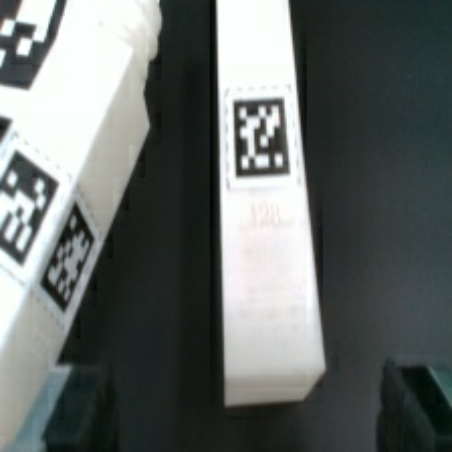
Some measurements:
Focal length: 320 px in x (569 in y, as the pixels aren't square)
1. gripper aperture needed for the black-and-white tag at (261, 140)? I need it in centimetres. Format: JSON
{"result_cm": 2.5}
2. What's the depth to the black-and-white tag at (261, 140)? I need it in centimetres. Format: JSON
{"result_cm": 11.8}
